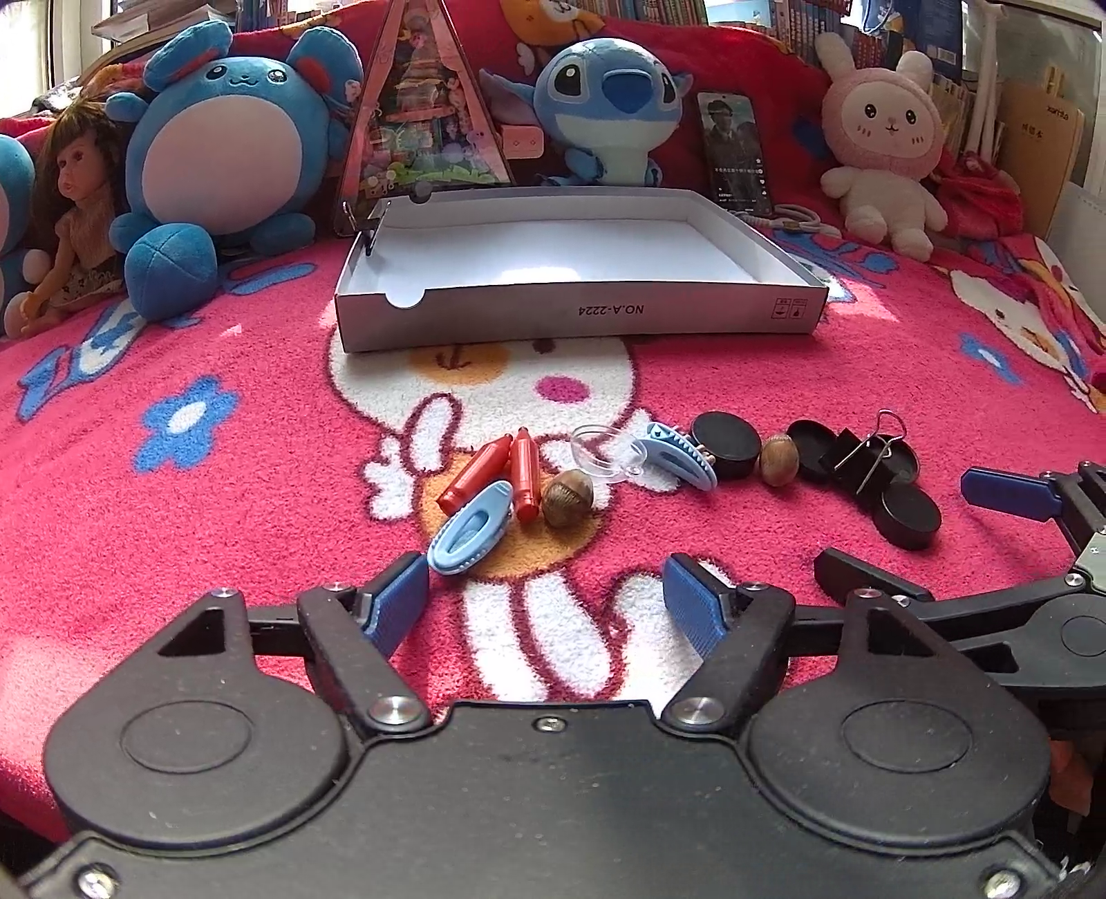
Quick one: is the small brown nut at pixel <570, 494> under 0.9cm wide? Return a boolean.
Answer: False
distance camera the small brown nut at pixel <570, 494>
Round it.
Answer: 18cm
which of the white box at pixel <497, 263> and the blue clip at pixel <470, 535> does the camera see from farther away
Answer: The white box
